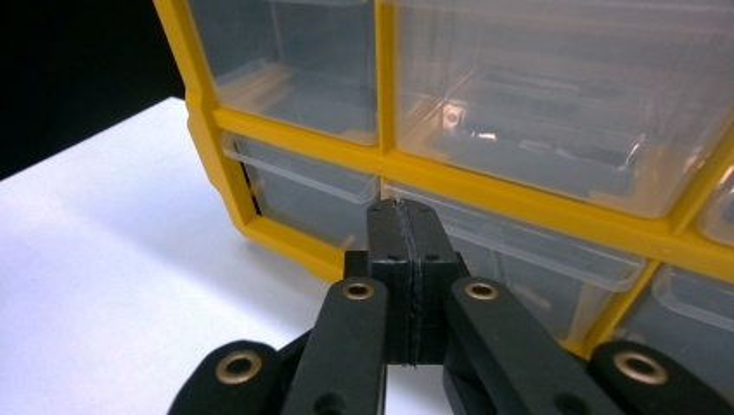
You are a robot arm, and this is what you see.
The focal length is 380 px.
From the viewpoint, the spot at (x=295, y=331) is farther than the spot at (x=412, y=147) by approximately 0.070 metres.
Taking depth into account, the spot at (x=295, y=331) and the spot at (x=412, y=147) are 0.148 metres apart.
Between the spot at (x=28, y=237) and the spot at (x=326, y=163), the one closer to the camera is the spot at (x=326, y=163).
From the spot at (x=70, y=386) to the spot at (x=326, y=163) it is 0.211 metres.
